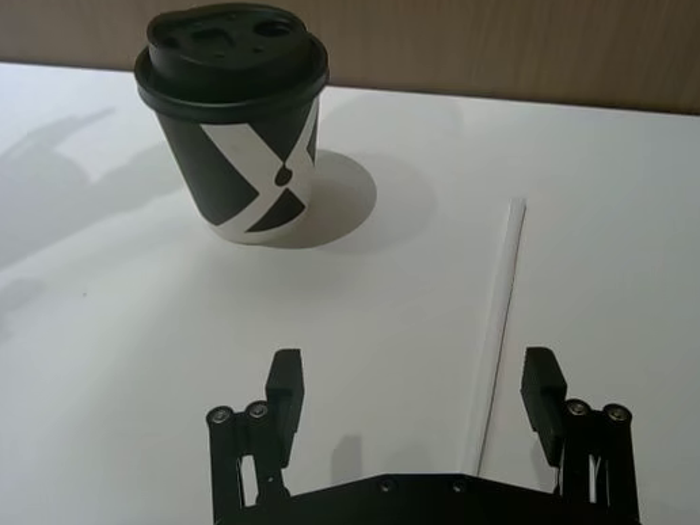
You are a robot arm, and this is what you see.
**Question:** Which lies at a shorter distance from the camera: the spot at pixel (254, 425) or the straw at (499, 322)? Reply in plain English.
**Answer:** Comparing the spot at pixel (254, 425) with the straw at (499, 322), the nearer to the camera is the spot at pixel (254, 425).

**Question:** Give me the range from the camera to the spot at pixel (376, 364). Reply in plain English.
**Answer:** The range from the camera to the spot at pixel (376, 364) is 253 millimetres.

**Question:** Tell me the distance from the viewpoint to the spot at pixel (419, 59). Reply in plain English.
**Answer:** The picture puts the spot at pixel (419, 59) at a depth of 402 millimetres.

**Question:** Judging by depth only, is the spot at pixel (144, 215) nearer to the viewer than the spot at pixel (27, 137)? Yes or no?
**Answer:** Yes.

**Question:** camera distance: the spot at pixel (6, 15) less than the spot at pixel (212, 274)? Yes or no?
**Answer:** No.

